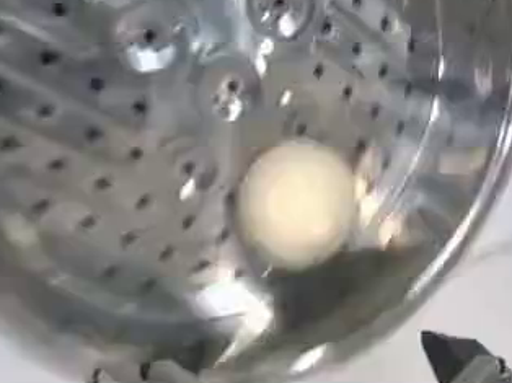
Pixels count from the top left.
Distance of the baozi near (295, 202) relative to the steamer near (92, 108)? 11.8 cm
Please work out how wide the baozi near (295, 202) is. 7.4 cm
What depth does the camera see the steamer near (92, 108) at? 26.8 cm
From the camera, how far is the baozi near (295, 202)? 30.7 cm
